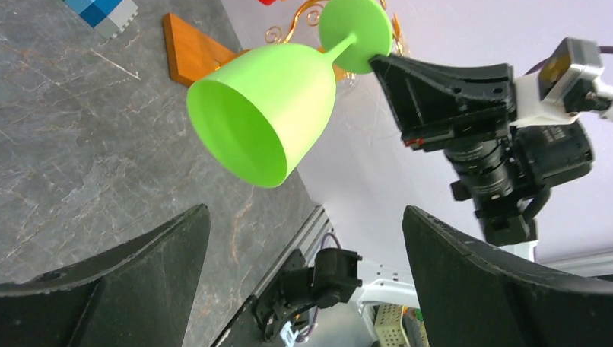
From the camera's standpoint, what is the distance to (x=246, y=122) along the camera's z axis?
23.1cm

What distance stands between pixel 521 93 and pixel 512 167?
0.300 ft

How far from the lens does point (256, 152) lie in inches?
9.16

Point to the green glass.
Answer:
(265, 116)

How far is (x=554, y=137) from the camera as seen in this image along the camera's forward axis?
319 millimetres

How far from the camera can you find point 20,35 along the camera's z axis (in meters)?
0.351

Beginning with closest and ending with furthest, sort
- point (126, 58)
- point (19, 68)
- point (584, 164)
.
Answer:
1. point (584, 164)
2. point (19, 68)
3. point (126, 58)

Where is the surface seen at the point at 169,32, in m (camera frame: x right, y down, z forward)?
(-0.225, -0.231, 0.539)

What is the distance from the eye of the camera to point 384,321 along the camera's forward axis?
2.958ft

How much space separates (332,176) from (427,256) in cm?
72.5

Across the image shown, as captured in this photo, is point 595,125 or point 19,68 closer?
point 19,68

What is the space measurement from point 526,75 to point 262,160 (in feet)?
0.815

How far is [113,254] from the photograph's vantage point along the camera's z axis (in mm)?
91

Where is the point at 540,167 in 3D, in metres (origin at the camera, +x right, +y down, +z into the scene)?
(0.239, -0.007, 0.329)

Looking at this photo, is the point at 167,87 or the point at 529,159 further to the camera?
the point at 167,87

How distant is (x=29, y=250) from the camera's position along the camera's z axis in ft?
0.978

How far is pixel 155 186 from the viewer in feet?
1.443

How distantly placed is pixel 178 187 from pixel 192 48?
0.837 ft
